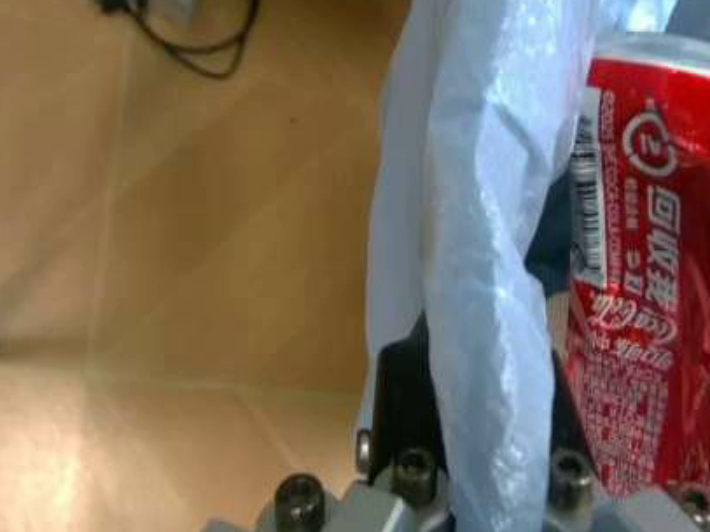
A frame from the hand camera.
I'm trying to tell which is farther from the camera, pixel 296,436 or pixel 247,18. Pixel 247,18.
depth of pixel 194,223 ~0.879 meters.
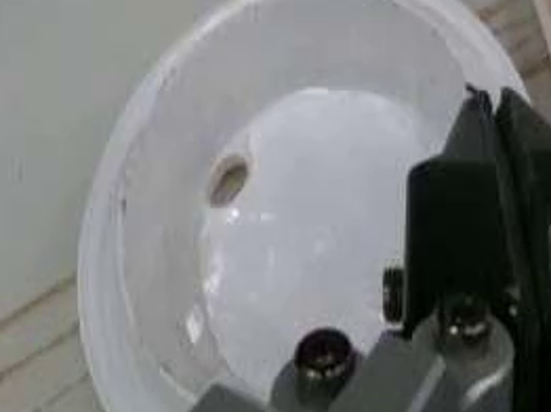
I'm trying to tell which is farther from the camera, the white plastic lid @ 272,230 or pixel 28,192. Pixel 28,192.
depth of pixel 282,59 ~0.166 meters.
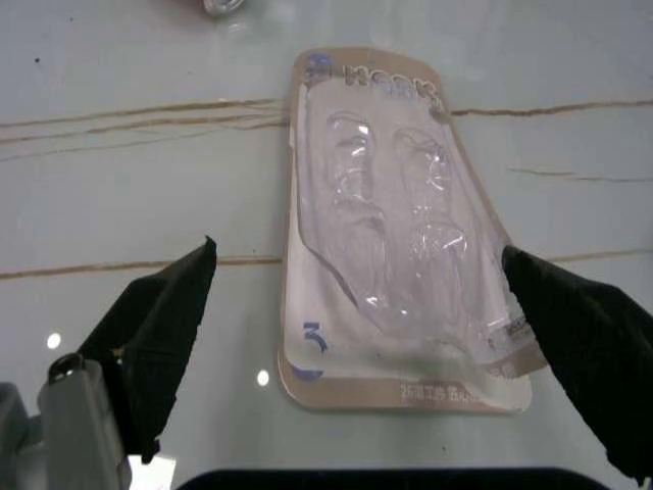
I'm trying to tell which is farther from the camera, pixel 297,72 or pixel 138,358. Pixel 297,72.
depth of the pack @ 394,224 ~0.171 meters.
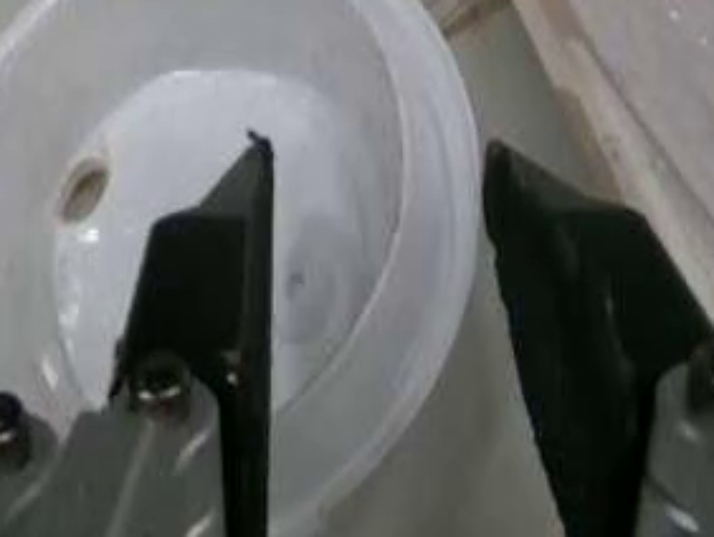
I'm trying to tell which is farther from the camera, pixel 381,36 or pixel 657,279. Pixel 381,36.
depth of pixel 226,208 ~0.113 meters.
